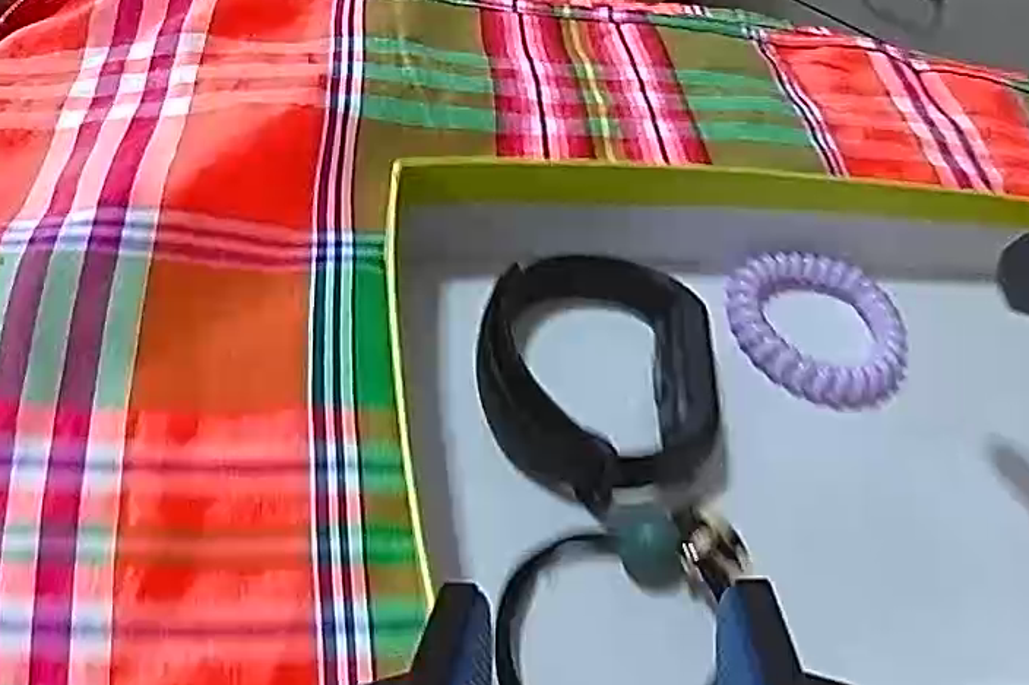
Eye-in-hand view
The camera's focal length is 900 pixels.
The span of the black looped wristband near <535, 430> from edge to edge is 5.3 centimeters.
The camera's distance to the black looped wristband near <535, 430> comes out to 18.5 centimeters.
